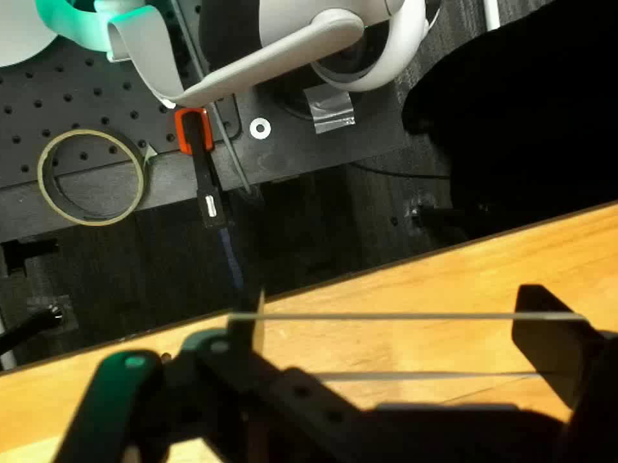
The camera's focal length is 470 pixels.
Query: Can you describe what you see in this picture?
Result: Dark gripper parts are in the foreground over a light wooden surface, with a dark perforated board beyond holding a roll of tape, a clamp, a small white ring and some curved white equipment.
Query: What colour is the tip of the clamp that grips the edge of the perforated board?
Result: The tip of the clamp is orange-red.
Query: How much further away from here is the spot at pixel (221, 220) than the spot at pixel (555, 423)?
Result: 300 mm behind.
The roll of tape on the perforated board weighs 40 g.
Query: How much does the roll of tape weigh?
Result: It weighs 40 g.
